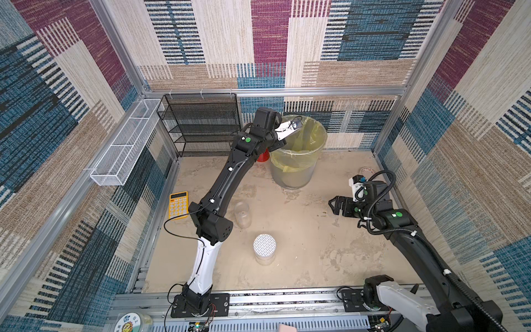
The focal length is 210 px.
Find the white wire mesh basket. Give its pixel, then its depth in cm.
(146, 113), 93.4 cm
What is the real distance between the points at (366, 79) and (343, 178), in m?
0.484
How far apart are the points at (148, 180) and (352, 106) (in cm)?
106.2
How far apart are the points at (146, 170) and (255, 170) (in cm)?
52.4
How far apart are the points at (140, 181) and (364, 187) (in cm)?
91.3
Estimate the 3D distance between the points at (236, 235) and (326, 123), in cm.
73.8
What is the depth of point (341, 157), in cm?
120.8
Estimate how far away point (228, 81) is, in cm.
93.3
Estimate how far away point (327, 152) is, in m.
1.243
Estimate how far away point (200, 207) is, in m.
0.534
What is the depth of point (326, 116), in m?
1.103
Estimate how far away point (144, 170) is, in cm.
96.5
